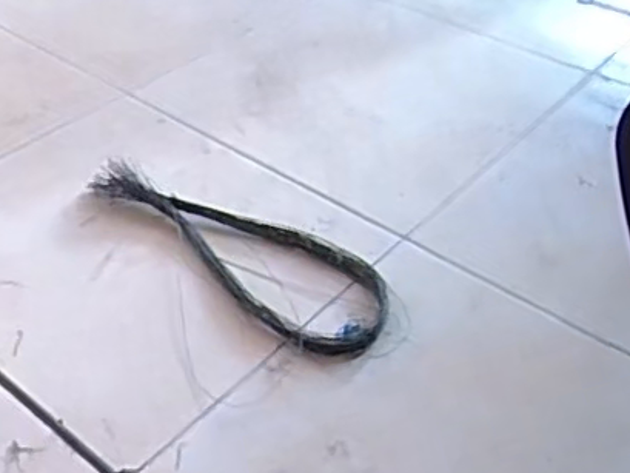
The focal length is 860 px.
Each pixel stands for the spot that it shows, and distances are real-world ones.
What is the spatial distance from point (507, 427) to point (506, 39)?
0.660m

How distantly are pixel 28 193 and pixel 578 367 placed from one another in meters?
0.656

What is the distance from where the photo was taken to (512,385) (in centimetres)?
79.6

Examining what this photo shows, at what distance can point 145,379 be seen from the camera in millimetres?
832

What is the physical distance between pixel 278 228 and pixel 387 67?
0.331 metres

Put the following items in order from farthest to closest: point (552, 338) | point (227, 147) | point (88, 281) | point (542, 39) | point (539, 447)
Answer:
1. point (542, 39)
2. point (227, 147)
3. point (88, 281)
4. point (552, 338)
5. point (539, 447)

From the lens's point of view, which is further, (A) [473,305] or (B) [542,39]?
(B) [542,39]

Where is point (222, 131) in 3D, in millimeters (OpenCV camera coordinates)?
(-121, -137, 1118)

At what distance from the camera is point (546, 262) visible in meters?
0.914

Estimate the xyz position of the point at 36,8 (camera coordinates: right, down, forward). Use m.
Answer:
(-0.438, -0.358, 1.334)

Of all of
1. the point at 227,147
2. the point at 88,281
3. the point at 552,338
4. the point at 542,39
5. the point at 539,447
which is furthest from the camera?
the point at 542,39

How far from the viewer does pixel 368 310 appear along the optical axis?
2.867ft

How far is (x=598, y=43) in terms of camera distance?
1170 mm

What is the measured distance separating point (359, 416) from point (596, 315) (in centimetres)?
25.4

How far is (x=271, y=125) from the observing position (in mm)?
1122

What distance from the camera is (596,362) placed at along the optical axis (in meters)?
0.781

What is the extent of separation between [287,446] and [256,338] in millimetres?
125

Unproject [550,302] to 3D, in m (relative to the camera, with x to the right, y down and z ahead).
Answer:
(0.240, 0.067, 0.878)

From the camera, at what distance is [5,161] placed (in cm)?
107.5

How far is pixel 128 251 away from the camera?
0.953m

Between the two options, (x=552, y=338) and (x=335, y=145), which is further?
(x=335, y=145)

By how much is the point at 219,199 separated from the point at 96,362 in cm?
26.3

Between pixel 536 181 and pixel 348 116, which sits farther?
pixel 348 116
